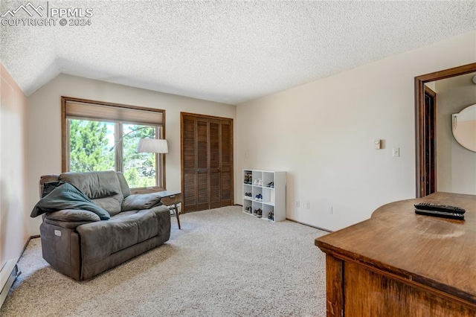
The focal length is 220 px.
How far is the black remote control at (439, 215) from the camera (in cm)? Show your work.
Edges: (414, 211), (464, 217)
Actual span across the line of sight: about 29.1 cm
Apparent span = sqrt((464 - 414)^2 + (217 - 211)^2) = 50 px
Distance from the camera = focal length * actual span / apparent span = 220 * 29.1 / 50 = 128.0 cm
